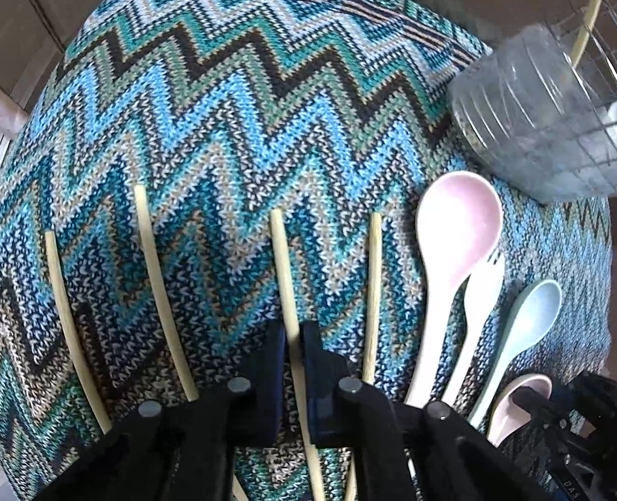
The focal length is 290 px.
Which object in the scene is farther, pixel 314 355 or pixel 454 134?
pixel 454 134

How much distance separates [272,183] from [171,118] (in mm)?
58

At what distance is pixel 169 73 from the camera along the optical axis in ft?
0.373

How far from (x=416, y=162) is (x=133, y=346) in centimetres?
16.4

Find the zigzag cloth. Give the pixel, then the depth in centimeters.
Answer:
[224,91], 12.0 centimeters

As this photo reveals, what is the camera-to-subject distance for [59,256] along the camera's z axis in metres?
0.093

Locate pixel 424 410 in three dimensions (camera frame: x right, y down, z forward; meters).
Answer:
(0.033, 0.045, 0.068)

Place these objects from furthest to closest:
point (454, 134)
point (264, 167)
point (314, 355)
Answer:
point (454, 134) > point (264, 167) > point (314, 355)

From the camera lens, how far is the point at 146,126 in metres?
0.110

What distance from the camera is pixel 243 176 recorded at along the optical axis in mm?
120

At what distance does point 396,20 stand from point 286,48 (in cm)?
9.9

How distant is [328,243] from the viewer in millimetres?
127

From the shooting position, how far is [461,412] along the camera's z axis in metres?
0.141

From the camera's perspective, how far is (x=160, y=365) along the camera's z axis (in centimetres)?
10.5

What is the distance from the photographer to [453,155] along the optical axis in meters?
0.151

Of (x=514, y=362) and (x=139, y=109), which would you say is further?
(x=514, y=362)

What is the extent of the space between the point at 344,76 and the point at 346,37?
1.37 inches

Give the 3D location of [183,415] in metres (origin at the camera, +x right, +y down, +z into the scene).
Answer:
(-0.033, 0.045, 0.064)
